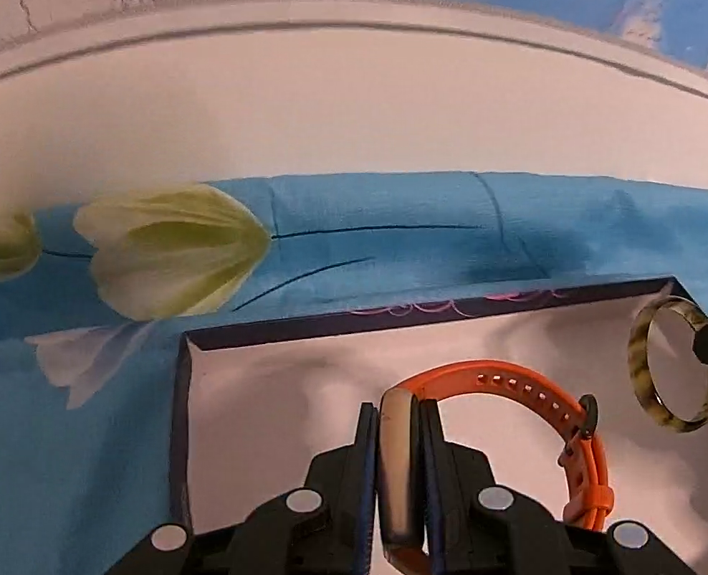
### distance from camera to the dark-rimmed box at (263, 414) in meters?
0.192

### Can you tell how far point (315, 414) is from the camera in meters?
0.194

### What depth would a depth sensor at the camera report for point (588, 312) in meters?
0.237

